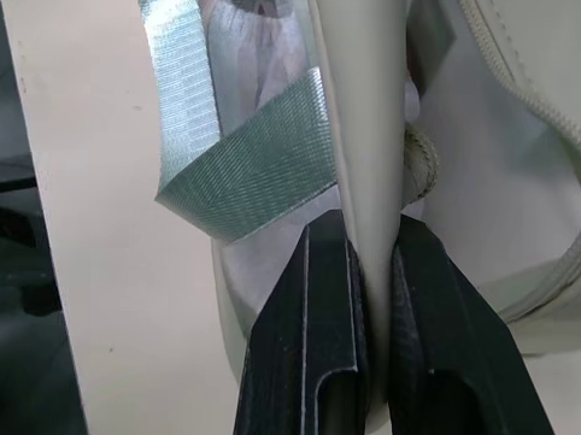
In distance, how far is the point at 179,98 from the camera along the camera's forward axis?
0.493 ft

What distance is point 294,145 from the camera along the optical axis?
102mm

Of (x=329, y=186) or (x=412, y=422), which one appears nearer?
(x=412, y=422)

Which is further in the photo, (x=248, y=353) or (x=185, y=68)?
(x=185, y=68)

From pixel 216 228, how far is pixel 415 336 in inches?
3.16

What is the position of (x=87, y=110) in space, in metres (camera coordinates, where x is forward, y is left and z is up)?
(0.246, 0.104, 0.055)

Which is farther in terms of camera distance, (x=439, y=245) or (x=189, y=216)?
(x=189, y=216)

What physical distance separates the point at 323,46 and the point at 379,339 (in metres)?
0.05

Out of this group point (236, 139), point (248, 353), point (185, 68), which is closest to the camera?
point (248, 353)

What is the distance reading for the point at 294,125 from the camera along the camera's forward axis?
0.315ft

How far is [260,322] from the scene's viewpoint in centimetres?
6.5

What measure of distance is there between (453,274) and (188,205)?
0.08 meters

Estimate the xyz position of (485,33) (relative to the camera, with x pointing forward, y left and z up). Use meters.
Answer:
(0.103, -0.044, 0.042)

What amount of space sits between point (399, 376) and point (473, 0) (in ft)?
0.28

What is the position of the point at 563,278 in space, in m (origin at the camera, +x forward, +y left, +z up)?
(0.084, -0.050, -0.011)

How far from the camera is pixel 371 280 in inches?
2.81

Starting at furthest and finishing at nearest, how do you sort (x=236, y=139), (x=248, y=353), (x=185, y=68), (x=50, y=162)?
(x=50, y=162)
(x=185, y=68)
(x=236, y=139)
(x=248, y=353)

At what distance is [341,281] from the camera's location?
6.7cm

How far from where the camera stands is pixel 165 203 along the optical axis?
13.2cm

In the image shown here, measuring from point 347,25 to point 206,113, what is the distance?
0.262 feet

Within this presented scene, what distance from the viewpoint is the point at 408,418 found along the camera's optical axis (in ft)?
0.21

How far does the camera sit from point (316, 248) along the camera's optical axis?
0.07 m

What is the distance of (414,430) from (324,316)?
0.79 inches
